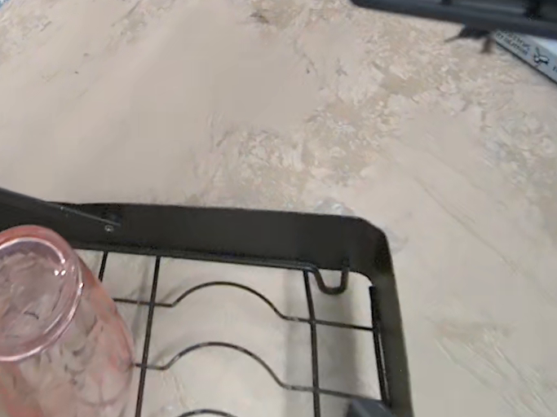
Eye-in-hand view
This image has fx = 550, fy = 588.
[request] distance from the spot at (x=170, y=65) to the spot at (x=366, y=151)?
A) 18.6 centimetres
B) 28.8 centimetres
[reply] A) 18.6 centimetres
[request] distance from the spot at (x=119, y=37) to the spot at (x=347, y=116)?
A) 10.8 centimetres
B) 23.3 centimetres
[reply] B) 23.3 centimetres
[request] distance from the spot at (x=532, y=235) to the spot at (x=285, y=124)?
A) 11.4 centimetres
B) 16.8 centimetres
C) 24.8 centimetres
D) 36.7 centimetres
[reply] B) 16.8 centimetres
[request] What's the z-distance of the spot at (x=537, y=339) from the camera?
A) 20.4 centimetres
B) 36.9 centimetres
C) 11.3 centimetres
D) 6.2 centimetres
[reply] B) 36.9 centimetres
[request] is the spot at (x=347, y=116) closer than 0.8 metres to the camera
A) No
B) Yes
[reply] B) Yes
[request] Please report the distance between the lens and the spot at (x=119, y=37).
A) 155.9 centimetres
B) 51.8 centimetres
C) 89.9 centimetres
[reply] B) 51.8 centimetres
